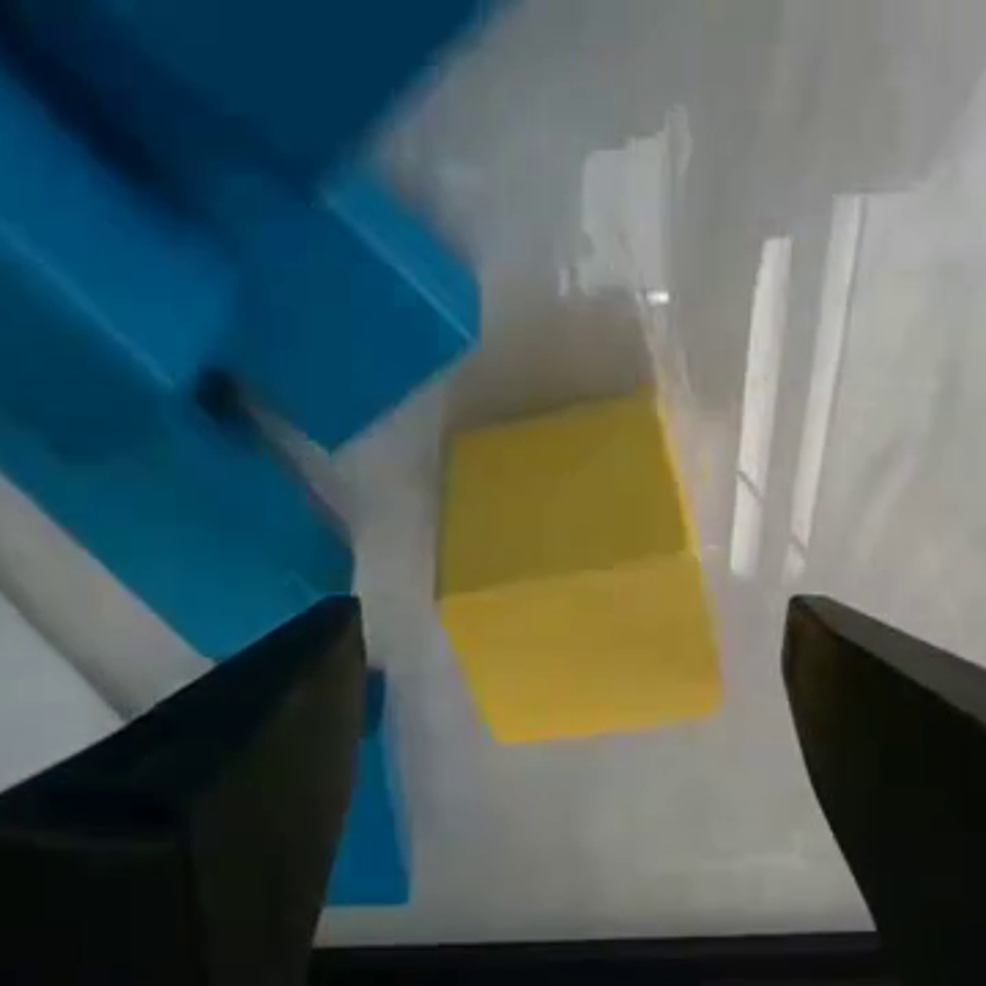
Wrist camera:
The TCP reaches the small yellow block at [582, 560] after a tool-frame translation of 0.001 m right, 0.014 m up and 0.004 m back.
